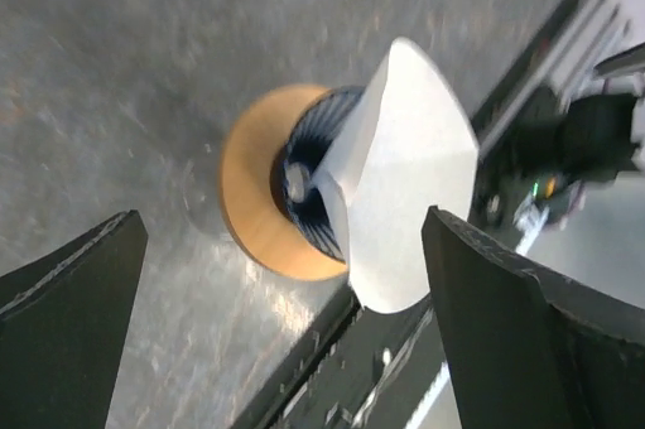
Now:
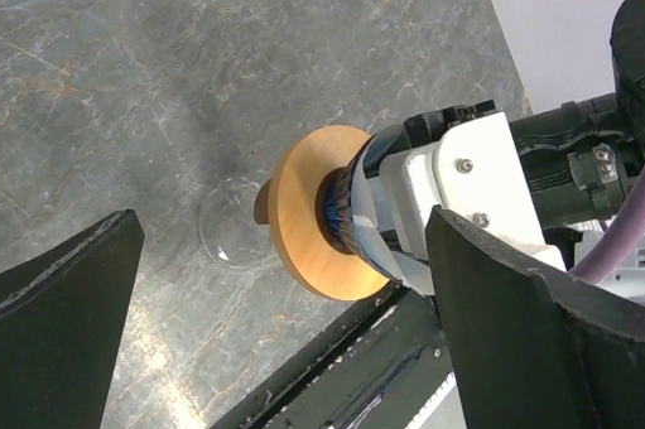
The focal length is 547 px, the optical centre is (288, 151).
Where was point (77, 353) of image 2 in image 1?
on the gripper
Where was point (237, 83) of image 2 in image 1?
[201, 42]
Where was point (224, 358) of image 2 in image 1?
[259, 320]
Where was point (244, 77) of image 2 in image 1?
[206, 33]
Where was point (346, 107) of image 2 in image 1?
[331, 27]
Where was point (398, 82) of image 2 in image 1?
out of view
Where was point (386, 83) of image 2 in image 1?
out of view
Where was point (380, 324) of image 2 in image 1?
hidden
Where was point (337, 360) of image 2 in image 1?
hidden
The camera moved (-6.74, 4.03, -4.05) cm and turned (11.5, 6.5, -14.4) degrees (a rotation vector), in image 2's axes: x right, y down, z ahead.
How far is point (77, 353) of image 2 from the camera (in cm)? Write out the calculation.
Match in image 1: it moves with the camera, so can't triangulate
Depth by eye ≈ 10.4 cm
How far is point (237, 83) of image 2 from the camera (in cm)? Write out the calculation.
Match in image 1: (201, 42)
Lens distortion: small
Without the rotation = (201, 42) rotated by (-11.5, -6.5, 14.4) degrees = (156, 125)
Disparity in x = 156 − 237 = -81 px
Pixels from centre = 156 − 288 = -132 px
Depth = (focal length × move right − pixels from centre × move ahead) / disparity = (547 × (-6.74) − (-132) × (-4.05)) / (-81) = (-3686.78 − 534.6) / (-81) = -4221.38 / (-81) = 52.1 cm
